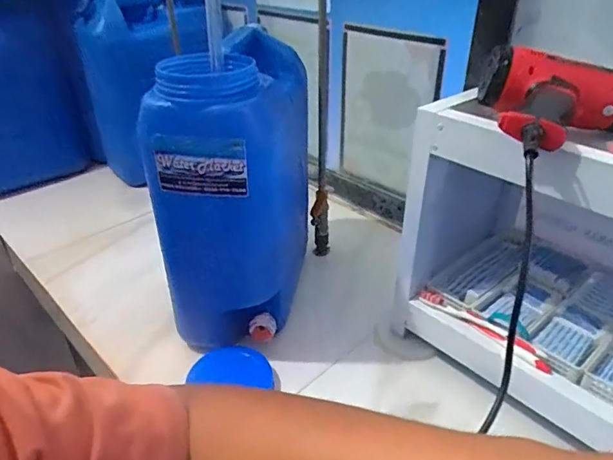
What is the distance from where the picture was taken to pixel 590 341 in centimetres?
62.6

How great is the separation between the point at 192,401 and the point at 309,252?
2.111ft

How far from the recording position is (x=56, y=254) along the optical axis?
3.330 feet

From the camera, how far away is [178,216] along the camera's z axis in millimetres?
617

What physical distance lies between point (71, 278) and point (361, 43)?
71.7cm

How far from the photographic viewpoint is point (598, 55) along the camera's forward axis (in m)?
0.694

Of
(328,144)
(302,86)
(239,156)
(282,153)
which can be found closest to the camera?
(239,156)

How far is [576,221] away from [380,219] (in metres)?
0.380

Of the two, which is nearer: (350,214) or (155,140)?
(155,140)

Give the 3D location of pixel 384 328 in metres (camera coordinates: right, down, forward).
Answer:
(0.120, 0.152, 0.747)

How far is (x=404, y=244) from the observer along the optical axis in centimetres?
66.8

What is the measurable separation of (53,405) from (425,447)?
19.5 centimetres

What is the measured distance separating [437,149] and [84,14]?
31.51 inches

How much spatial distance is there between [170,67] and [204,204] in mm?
164

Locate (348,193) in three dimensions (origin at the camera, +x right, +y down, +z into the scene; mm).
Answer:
(97, -83, 1108)

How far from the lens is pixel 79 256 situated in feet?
3.309

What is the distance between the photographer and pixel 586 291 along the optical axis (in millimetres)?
702

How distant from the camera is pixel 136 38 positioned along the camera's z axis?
43.00 inches

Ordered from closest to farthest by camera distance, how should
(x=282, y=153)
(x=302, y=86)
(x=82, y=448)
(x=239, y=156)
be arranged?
(x=82, y=448), (x=239, y=156), (x=282, y=153), (x=302, y=86)

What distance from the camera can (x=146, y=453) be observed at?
0.264 metres

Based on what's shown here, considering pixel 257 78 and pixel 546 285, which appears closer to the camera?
pixel 257 78

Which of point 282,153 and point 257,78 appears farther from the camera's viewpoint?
point 282,153

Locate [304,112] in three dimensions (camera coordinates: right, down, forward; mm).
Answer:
(-3, -192, 789)
